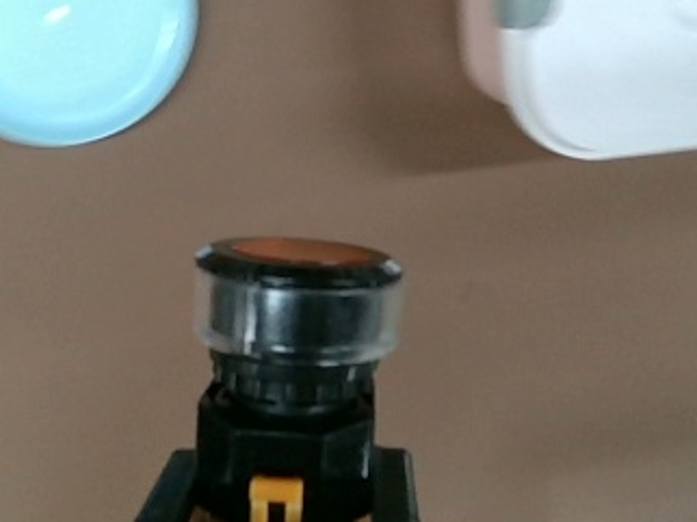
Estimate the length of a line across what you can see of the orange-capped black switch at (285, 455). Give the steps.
Physical size ~ 2.8 cm
Edges: (197, 452), (370, 458)
Size in the image = sqrt((370 - 197)**2 + (458 - 452)**2) = 173 px
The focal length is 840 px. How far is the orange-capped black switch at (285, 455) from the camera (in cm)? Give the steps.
Distance = focal length * physical size / size in the image = 840 * 2.8 / 173 = 13.6 cm
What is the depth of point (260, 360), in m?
0.133
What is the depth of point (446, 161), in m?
0.674
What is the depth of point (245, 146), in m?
0.634
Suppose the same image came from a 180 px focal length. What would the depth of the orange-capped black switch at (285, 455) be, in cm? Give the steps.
Distance = focal length * physical size / size in the image = 180 * 2.8 / 173 = 2.9 cm
